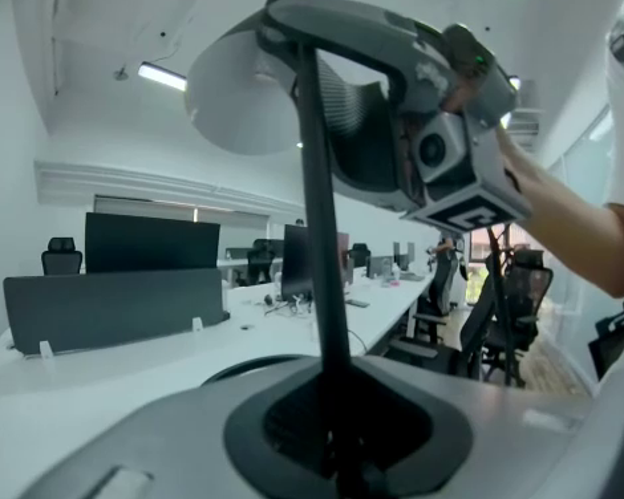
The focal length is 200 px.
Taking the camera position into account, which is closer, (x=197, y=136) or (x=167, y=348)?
(x=167, y=348)

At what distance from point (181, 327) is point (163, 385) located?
1.187ft

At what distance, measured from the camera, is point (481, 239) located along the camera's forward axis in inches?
125.52

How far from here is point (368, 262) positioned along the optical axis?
216.6 cm

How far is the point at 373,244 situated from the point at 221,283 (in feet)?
13.188

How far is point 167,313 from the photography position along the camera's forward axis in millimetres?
709

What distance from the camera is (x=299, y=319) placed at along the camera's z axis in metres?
0.985

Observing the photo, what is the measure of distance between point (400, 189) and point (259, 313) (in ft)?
3.494

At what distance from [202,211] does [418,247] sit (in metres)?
4.572

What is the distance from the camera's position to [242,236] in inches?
185.14

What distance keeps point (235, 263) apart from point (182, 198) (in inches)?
65.06

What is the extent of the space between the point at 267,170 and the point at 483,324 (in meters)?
4.912

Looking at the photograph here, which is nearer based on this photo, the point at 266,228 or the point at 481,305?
the point at 481,305

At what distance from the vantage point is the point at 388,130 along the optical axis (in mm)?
128

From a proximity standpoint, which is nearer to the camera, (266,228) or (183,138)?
(183,138)

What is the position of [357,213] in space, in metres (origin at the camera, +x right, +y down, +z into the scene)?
(1.083, -0.885, 4.668)

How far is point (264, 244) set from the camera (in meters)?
3.563

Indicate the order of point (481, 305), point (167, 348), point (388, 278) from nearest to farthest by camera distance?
point (167, 348)
point (481, 305)
point (388, 278)

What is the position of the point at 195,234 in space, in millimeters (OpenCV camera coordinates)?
(-606, -84, 988)

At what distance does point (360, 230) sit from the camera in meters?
4.642

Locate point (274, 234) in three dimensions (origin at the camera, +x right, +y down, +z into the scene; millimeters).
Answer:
(-976, -397, 5163)

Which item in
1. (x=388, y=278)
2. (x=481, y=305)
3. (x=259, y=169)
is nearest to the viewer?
(x=481, y=305)

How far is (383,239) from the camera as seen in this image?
4317mm
